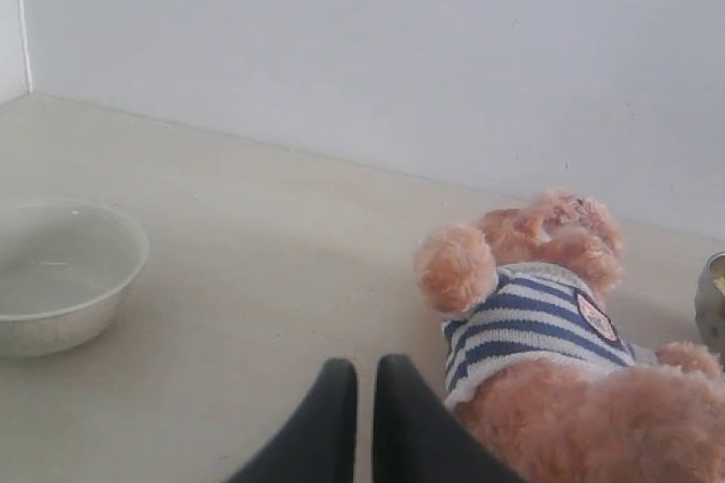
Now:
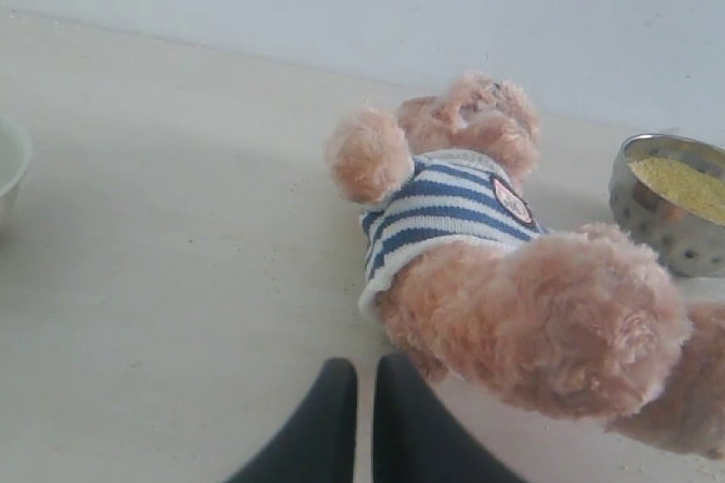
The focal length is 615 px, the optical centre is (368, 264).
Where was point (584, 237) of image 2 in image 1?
[677, 370]
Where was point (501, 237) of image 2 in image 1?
[586, 355]
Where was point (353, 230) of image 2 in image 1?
[434, 335]
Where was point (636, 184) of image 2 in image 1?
[724, 302]
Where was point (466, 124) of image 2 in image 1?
[549, 238]
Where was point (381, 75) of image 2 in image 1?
[460, 180]
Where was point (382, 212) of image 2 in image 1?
[465, 321]
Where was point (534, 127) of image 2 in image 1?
[617, 241]
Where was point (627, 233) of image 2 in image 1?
[717, 355]
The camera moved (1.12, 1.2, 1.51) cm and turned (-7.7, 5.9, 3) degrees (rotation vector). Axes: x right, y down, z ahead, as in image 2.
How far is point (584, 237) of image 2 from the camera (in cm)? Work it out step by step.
Match in image 1: (677, 370)
Lens distortion: small
Corrected for the turn = (677, 370) rotated by (7.7, -5.9, -3) degrees = (601, 270)
Shift in y = 270 - 237 = 33 px
Pixels from centre = 270 - 264 = 6 px
Depth = (focal length · move down - pixels from centre · move ahead) / shift = (615 · 1.2 - 6 · 1.51) / 33 = (738 - 9.06) / 33 = 728.94 / 33 = 22.1 cm
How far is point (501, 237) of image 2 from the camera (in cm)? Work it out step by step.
Match in image 1: (586, 355)
Lens distortion: small
Corrected for the turn = (586, 355) rotated by (7.7, -5.9, -3) degrees = (517, 261)
Shift in y = 261 - 237 = 24 px
Pixels from centre = 261 - 264 = -3 px
Depth = (focal length · move down - pixels from centre · move ahead) / shift = (615 · 1.2 - (-3) · 1.51) / 24 = (738 - (-4.53)) / 24 = 742.53 / 24 = 30.9 cm
